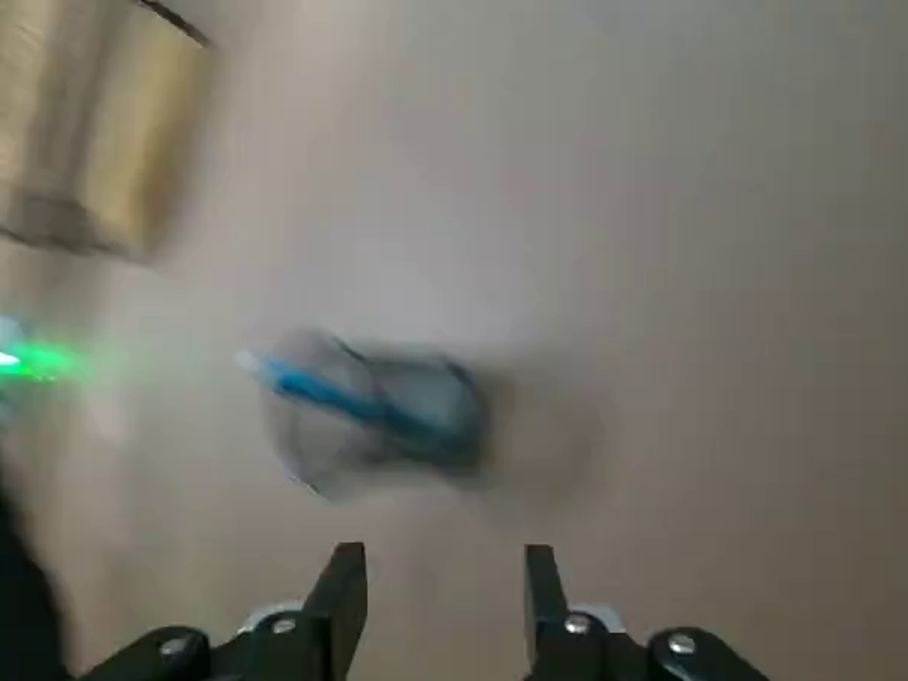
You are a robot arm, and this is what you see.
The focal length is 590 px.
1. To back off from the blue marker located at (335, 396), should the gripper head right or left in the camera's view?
Right
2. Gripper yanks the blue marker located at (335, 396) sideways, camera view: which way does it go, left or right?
Right
